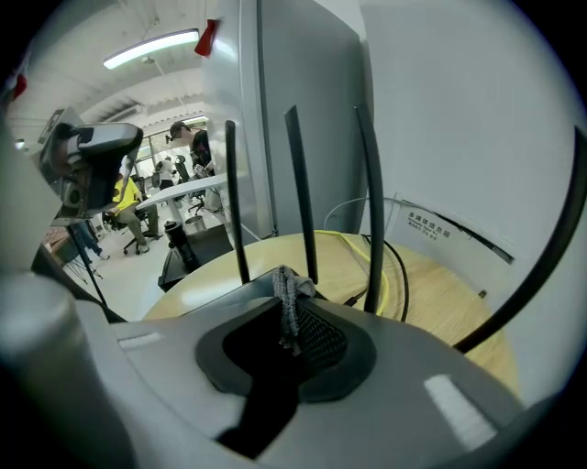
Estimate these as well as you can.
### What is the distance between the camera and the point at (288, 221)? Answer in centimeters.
39.1 centimeters

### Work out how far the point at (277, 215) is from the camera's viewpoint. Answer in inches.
14.1 inches

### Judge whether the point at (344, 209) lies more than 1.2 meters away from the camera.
no

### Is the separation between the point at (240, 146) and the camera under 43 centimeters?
yes

